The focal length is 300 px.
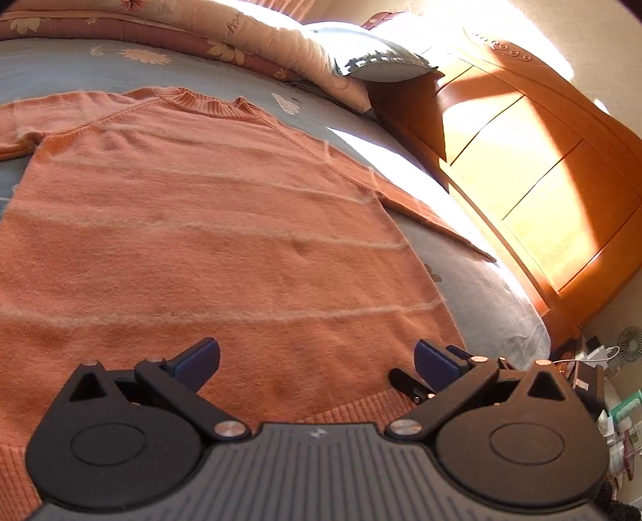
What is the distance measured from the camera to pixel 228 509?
1.45 inches

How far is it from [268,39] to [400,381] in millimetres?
949

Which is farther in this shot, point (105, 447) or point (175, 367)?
point (175, 367)

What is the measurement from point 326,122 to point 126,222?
0.620 meters

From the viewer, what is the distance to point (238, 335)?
0.193 m

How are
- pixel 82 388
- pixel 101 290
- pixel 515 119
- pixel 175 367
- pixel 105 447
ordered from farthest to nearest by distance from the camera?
pixel 515 119 → pixel 101 290 → pixel 175 367 → pixel 82 388 → pixel 105 447

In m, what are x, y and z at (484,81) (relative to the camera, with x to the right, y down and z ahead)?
(0.592, -0.672, 0.781)

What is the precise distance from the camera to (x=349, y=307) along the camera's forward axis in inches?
10.67

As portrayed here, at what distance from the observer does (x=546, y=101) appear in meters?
0.626

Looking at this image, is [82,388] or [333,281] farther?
[333,281]

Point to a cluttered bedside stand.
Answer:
(602, 384)

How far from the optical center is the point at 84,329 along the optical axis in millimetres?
136

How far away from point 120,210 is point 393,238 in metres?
0.337

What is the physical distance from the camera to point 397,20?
1136mm

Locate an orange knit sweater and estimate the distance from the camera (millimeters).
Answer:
(209, 240), 236 millimeters

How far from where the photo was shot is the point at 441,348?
0.394 ft

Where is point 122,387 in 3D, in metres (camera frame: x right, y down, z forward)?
(-0.063, 0.038, 0.077)

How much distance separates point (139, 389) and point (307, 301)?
0.176 metres

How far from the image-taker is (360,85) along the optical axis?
940 millimetres
